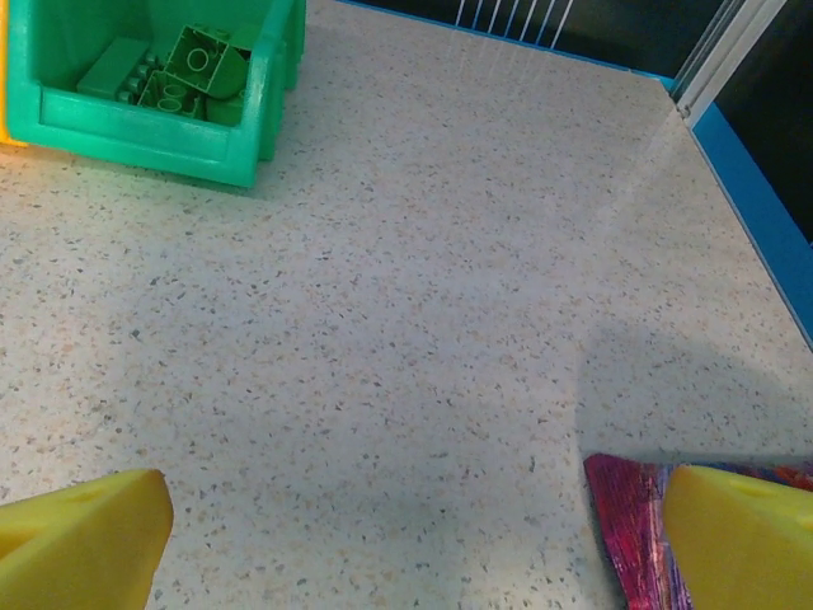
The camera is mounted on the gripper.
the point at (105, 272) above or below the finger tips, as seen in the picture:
above
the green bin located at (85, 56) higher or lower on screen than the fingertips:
higher
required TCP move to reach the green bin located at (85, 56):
left 19 cm, then up 8 cm, then forward 25 cm
